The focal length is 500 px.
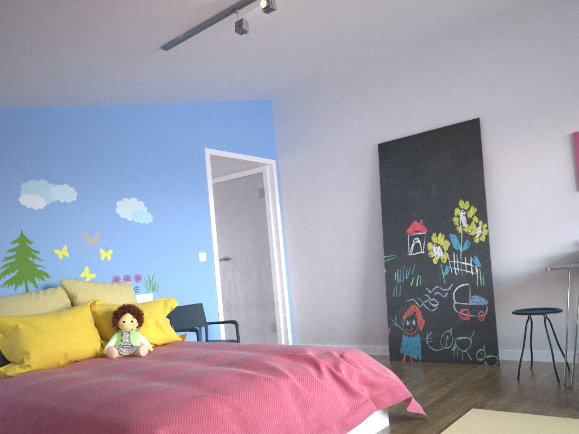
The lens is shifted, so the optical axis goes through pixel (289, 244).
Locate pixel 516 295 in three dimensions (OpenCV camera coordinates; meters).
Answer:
(1.83, 0.41, 4.04)

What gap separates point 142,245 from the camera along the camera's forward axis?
13.6 feet

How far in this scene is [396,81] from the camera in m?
4.67

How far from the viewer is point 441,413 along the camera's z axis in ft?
9.35

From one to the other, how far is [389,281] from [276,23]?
8.21 feet

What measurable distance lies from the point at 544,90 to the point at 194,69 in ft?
8.76

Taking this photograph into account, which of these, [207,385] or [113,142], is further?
[113,142]

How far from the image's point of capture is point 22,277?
338 cm

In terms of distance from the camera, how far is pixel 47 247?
3.53 metres

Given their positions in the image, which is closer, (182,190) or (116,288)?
(116,288)

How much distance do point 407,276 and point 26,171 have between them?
10.3 feet

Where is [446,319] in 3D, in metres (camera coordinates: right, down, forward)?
(1.32, 0.63, 4.21)

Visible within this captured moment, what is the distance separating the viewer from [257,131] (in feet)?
17.7

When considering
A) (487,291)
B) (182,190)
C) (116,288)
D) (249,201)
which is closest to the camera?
(116,288)

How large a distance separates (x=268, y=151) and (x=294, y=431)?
12.9 feet

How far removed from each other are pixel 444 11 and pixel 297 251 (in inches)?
108

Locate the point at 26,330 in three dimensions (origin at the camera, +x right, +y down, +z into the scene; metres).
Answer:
(-1.46, 0.48, 2.78)

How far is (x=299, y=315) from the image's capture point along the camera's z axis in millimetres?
5448

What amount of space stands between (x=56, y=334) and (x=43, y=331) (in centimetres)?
7

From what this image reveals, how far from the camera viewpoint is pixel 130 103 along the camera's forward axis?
4157 millimetres

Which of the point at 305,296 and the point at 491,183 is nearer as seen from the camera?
the point at 491,183

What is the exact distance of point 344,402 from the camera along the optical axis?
91.1 inches

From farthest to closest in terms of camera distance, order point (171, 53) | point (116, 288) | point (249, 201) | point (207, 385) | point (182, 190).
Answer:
point (249, 201)
point (182, 190)
point (116, 288)
point (171, 53)
point (207, 385)
